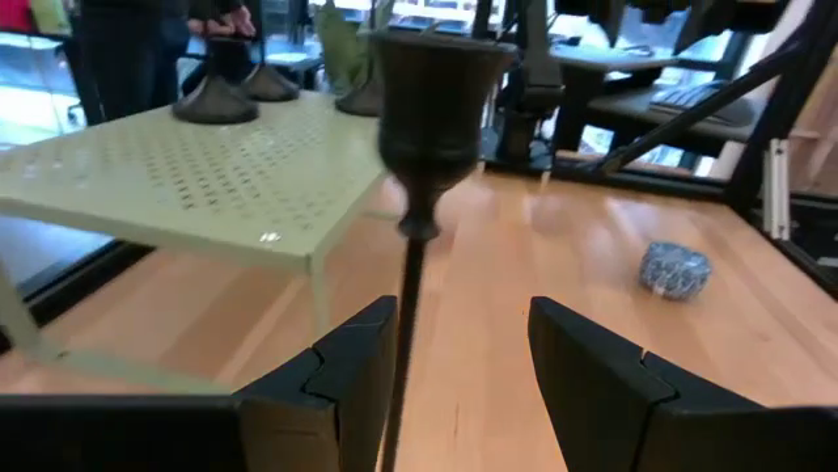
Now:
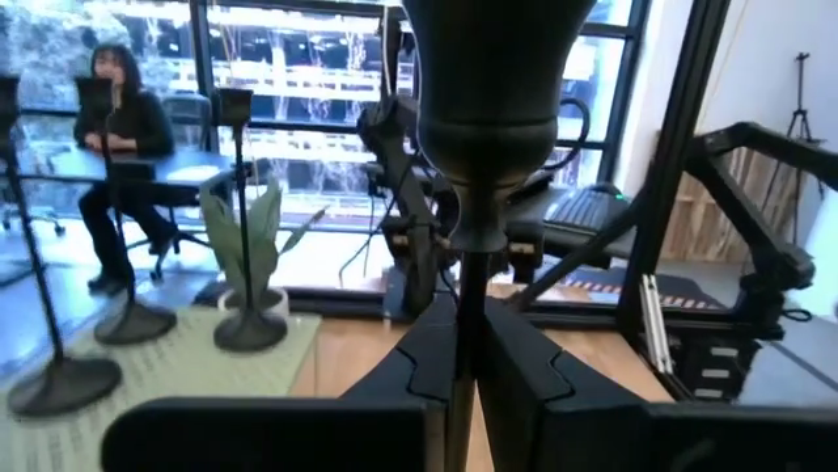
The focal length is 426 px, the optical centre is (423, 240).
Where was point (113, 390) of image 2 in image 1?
[250, 117]
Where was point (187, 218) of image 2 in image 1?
hidden
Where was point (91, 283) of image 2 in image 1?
hidden
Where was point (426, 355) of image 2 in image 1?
on the gripper
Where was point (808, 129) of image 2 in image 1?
out of view
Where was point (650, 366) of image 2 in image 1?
[763, 235]
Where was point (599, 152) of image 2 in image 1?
[710, 75]
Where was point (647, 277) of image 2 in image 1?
[777, 142]
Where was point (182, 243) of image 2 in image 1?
hidden
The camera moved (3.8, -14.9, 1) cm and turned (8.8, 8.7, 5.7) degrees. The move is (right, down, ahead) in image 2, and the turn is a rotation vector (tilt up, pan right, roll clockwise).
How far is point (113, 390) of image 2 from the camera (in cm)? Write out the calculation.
In image 1: (250, 117)
Lens distortion: small
With the camera's turn undone = (250, 117) rotated by (-8.8, -8.7, -5.7) degrees = (167, 200)
Shift in y = 200 - 390 = -190 px
Pixels from centre = 200 - 240 = -40 px
Depth = (focal length * move down - pixels from centre * move ahead) / shift = (426 * (-14.9) - (-40) * 1) / (-190) = (-6347.4 - (-40)) / (-190) = -6307.4 / (-190) = 33.2 cm
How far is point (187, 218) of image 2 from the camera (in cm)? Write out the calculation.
In image 1: hidden, so can't triangulate
Estimated depth: about 298.5 cm
